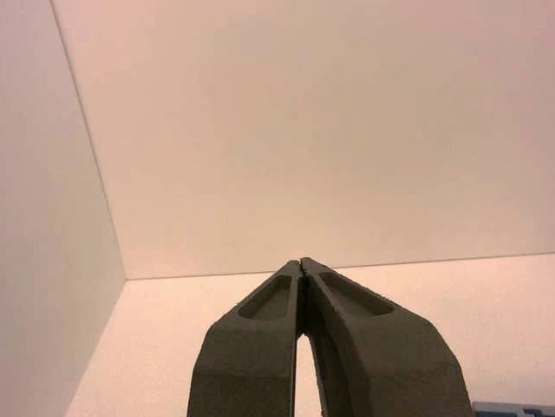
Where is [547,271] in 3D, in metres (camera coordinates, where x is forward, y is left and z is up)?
(0.654, -0.473, -0.110)

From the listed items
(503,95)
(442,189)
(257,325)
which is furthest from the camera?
(442,189)

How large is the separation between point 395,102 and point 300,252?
0.29 meters

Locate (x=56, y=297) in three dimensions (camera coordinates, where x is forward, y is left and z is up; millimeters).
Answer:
(466, 277, -112)

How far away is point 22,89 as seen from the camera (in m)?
0.42

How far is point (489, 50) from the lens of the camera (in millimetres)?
518

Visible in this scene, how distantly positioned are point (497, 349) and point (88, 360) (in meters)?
0.58

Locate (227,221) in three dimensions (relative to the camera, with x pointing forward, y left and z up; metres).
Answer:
(0.634, 0.084, -0.023)

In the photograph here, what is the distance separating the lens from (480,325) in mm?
560

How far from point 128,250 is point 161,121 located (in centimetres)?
24.4

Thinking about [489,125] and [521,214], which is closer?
[489,125]

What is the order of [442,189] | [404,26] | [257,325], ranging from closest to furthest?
[257,325], [404,26], [442,189]

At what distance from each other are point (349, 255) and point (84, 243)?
43.0 cm

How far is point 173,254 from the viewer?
0.66 meters

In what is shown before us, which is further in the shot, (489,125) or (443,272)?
(443,272)

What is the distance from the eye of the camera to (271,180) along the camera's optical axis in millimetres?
601

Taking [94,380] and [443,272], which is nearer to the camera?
[94,380]

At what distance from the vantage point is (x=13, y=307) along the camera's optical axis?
1.286 feet

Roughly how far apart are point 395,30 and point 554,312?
19.14 inches

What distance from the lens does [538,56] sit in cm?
52.3

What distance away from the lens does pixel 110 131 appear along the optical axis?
56.0 cm

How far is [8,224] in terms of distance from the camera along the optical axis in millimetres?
391

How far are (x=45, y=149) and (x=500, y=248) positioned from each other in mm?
736
